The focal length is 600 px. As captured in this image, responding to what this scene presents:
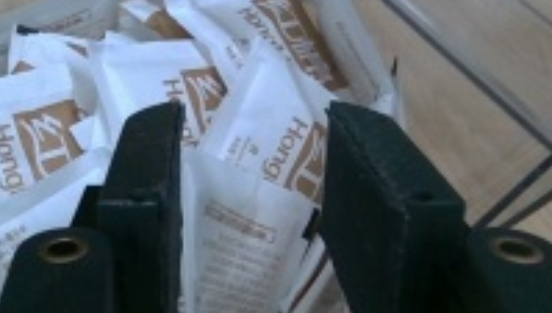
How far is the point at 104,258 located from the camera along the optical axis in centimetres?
6.7

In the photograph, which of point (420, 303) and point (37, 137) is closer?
point (420, 303)

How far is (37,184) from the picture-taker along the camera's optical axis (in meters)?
0.146

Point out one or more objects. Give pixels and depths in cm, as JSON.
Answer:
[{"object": "packet", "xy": [242, 245], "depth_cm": 16.1}]

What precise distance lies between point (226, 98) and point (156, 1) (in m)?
0.061

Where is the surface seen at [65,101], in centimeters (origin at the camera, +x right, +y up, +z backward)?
(-6.3, 1.7, -17.4)

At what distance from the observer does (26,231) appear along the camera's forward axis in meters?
0.145

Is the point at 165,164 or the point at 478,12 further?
the point at 478,12

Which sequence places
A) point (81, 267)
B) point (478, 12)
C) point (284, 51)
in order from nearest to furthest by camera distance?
point (81, 267) < point (478, 12) < point (284, 51)

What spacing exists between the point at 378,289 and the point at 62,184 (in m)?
0.094

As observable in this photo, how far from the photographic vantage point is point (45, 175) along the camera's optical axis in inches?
6.34

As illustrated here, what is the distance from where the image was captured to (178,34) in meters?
0.203

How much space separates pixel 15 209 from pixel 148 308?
0.082 meters

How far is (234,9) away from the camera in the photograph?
20.4cm

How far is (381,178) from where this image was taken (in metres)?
0.083

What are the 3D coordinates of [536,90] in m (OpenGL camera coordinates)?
(0.061, 0.016, -0.149)

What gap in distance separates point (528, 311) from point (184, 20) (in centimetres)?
15.5

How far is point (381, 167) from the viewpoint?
0.085 metres
